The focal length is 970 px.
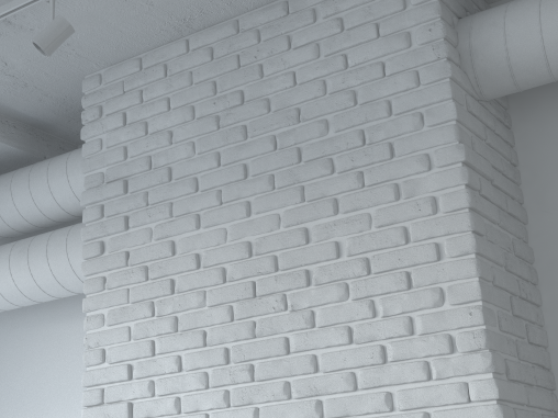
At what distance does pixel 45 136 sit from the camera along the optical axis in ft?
15.8

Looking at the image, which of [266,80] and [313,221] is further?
[266,80]

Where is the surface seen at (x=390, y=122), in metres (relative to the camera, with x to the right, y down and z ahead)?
(0.38, -0.30, 3.37)

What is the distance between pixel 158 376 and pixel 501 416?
1310 millimetres

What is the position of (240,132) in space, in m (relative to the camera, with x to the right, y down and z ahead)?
(-0.15, -0.29, 3.71)

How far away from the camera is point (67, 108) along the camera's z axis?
456cm

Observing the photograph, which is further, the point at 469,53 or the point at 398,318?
the point at 469,53

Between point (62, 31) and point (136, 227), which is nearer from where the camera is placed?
point (62, 31)

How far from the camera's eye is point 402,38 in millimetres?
3423

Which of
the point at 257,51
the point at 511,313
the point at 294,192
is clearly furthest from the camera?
the point at 257,51

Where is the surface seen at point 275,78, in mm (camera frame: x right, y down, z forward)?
(-16, -494, 3682)

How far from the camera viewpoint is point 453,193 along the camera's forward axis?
319 cm

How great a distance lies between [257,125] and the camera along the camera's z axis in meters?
3.67

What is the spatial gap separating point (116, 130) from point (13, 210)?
0.78 metres

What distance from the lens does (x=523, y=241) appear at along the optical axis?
11.8ft

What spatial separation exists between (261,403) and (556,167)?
138 cm

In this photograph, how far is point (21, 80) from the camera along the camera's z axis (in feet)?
13.9

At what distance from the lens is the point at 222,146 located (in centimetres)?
375

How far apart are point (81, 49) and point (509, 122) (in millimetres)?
1746

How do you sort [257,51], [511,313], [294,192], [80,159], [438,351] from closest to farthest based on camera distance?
1. [438,351]
2. [511,313]
3. [294,192]
4. [257,51]
5. [80,159]

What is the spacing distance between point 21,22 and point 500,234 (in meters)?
1.98

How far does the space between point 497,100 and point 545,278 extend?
68 centimetres

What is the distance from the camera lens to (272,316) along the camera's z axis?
3.46 meters
